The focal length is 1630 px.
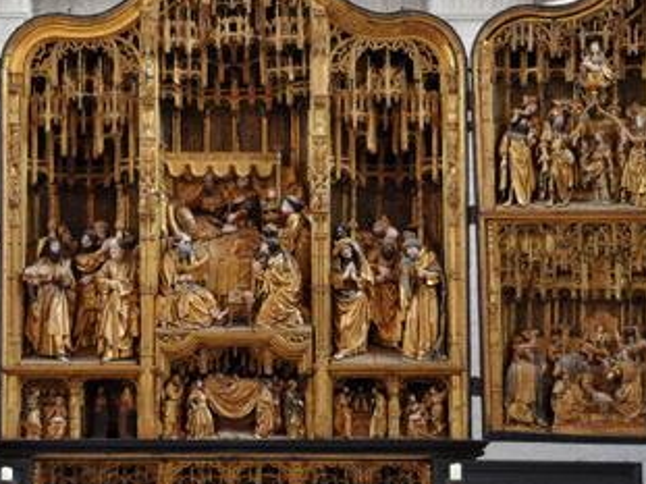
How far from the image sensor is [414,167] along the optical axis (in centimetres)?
1457

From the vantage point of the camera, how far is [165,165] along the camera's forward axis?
14.4 m

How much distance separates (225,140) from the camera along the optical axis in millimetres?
14813

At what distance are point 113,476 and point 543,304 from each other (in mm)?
3927

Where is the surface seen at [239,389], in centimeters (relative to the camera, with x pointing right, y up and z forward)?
(-72, -128, 1415)

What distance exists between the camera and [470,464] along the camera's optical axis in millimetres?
13425

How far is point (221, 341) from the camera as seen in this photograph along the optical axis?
13.9 meters

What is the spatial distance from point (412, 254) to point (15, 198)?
342 cm

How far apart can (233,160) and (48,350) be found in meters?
2.35

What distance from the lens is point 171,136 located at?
14.7 metres

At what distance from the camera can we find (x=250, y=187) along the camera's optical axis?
14.6 metres

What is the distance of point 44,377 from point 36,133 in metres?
2.13

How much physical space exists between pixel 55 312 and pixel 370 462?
2962 mm

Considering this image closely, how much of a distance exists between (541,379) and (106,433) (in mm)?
3748

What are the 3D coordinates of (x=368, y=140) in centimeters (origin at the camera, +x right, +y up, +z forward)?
(40, 89, 1418)

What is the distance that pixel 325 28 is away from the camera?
46.3 ft

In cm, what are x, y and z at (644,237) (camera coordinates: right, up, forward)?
(264, 4, 1357)

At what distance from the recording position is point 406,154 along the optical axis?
1474cm
